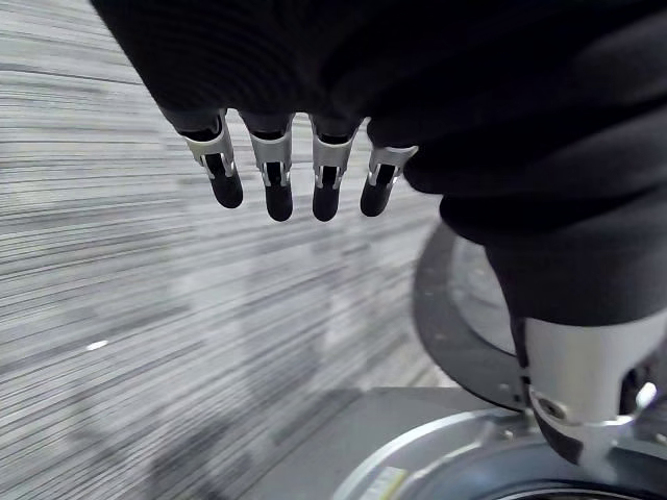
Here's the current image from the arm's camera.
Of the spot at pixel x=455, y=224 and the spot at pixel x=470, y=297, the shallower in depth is the spot at pixel x=455, y=224.
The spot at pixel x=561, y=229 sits 66 millimetres from the camera.
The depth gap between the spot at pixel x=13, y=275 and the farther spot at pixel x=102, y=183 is 98 millimetres.
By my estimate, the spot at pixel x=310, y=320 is 668 millimetres from the camera.
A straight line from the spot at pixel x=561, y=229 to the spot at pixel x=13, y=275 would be 568 millimetres long.
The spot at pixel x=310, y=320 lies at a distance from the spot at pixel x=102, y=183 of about 433 millimetres.
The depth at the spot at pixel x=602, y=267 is 70 millimetres.
